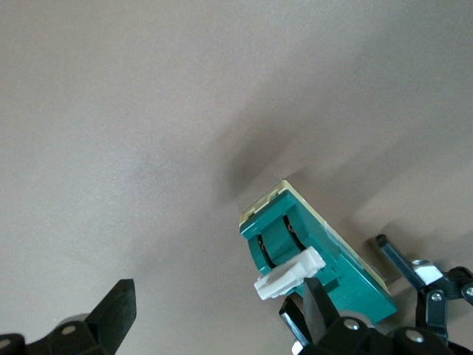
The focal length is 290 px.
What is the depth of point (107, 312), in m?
0.12
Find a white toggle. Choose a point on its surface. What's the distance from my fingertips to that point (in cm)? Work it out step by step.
Where the fingertips would meet: pixel (219, 282), depth ≈ 16.4 cm
White toggle: pixel (286, 276), depth ≈ 16.1 cm
Forward = object depth - fingertip depth = 16.1 - 16.4 = -0.3 cm
Right of the fingertips ≈ 3.8 cm
Down from the fingertips ≈ -0.4 cm
Total distance = √(forward² + right² + down²) = √((-0.3)² + 3.8² + (-0.4)²) = 3.8 cm
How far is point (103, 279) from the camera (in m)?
0.25
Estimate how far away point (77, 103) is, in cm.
19.4
